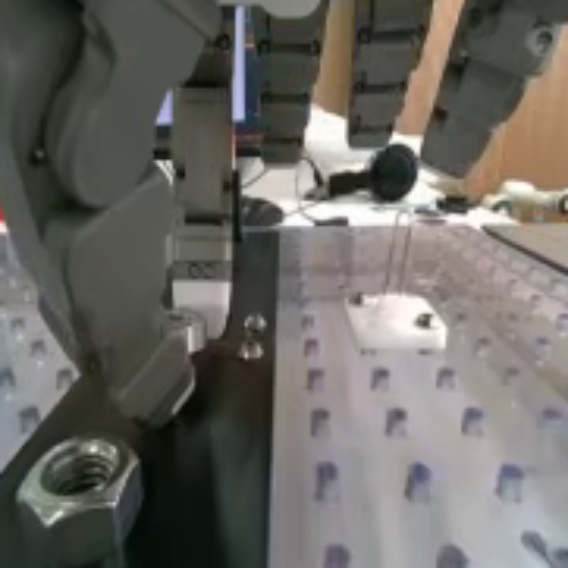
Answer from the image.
(1) In this picture, how far from the camera is pixel <67, 23> in inches?
Solution: Close to 2.4 inches.
(2) Judging from the image, how far is the bearing seen at <80, 500> from pixel <400, 158> in inches?
Solution: Approximately 38.0 inches.
(3) Which one is less deep in the scene, the bearing seen at <80, 500> or pixel <271, 557>?
Solution: The bearing seen at <80, 500>, it seems.
(4) What's the range from the camera to pixel <149, 513> in inches?
Solution: About 3.7 inches from the camera.
(5) Depth reading at pixel <334, 98> in inches?
Solution: Estimated at 102.1 inches.
(6) Depth ordering question: pixel <343, 406> in front of pixel <400, 158> relative to the camera?
Solution: Yes.
(7) Pixel <497, 149> — depth in inches?
Solution: That's 98.5 inches.
